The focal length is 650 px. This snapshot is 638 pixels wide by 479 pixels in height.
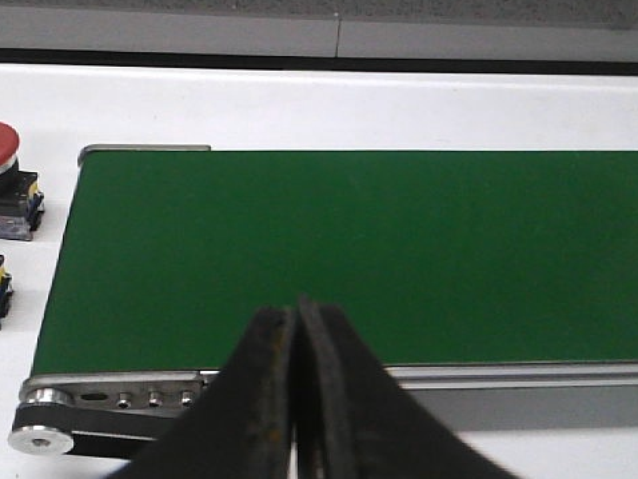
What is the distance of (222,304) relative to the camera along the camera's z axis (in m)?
0.329

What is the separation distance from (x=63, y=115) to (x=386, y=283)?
31.4 centimetres

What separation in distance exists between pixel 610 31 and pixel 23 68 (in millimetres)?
504

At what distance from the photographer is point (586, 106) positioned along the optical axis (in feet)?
1.865

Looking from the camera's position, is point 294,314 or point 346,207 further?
point 346,207

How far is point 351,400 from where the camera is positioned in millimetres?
83

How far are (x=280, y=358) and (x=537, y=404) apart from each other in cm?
32.3

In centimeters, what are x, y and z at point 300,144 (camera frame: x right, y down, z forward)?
(-1.4, -7.5, 51.0)

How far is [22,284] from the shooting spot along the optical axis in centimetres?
40.6

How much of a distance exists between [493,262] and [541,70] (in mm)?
307

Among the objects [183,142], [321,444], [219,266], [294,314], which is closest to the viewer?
[321,444]

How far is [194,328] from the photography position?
319 mm

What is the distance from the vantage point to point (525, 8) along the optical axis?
0.537m

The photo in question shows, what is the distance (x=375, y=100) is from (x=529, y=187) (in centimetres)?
19.2

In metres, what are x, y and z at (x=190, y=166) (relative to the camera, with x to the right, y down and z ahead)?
(-0.077, -0.044, 0.388)

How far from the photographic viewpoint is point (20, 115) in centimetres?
50.6

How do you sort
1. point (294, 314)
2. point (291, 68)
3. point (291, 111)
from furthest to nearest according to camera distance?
point (291, 68)
point (291, 111)
point (294, 314)

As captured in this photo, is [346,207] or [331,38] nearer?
[346,207]

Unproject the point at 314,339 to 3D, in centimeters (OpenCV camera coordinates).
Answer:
(-0.1, 1.5, 10.1)

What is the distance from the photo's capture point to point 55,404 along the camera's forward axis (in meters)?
0.287

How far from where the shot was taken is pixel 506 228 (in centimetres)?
37.7

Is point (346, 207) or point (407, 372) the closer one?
point (407, 372)

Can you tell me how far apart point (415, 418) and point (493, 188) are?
0.334 meters
